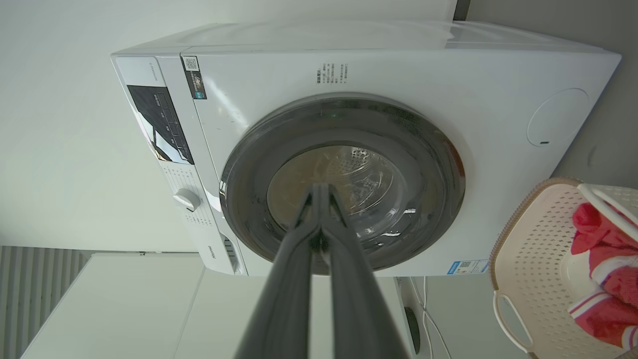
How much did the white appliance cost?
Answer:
The photo doesn't show a price, so I can't tell what it cost.
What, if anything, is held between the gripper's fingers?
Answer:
The gripper doesn't appear to be holding anything.
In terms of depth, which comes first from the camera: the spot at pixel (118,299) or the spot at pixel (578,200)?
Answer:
the spot at pixel (578,200)
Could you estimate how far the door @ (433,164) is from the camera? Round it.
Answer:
0.44m
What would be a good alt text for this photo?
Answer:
A sideways view from a gripper facing a white front-loading washing machine, with a basket of red and white fabric nearby.
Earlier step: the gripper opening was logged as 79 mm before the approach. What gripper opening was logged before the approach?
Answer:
79 mm
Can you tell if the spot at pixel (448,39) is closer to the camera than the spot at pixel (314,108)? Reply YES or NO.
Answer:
NO
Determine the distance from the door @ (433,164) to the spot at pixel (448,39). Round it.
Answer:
0.23m
